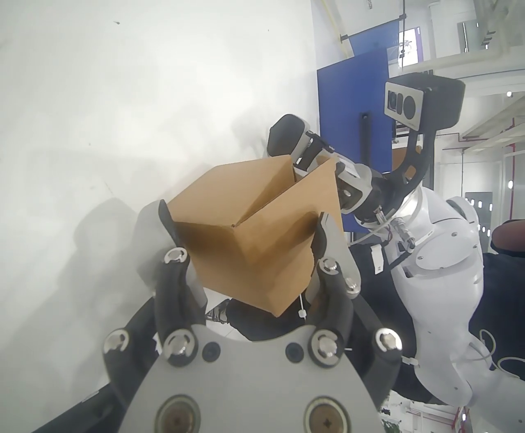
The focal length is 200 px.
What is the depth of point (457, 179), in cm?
542.6
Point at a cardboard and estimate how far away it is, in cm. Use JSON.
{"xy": [247, 220], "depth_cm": 9.7}
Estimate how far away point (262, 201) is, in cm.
11.5
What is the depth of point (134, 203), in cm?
13.0
